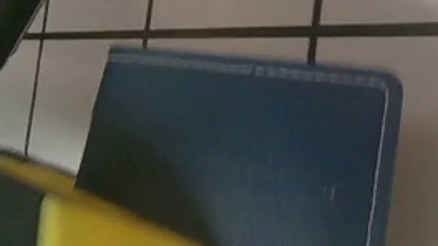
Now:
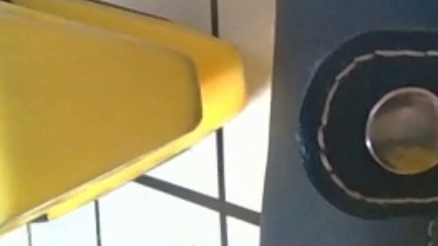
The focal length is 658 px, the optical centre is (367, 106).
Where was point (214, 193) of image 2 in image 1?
out of view
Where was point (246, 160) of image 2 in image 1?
out of view
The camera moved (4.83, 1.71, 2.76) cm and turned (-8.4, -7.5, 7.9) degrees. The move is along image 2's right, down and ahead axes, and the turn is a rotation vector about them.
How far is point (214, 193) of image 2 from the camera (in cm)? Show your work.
Match in image 1: out of view, so can't triangulate
Estimated depth ≈ 19.0 cm
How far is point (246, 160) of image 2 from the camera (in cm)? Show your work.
Match in image 1: out of view, so can't triangulate
Estimated depth ≈ 17.6 cm
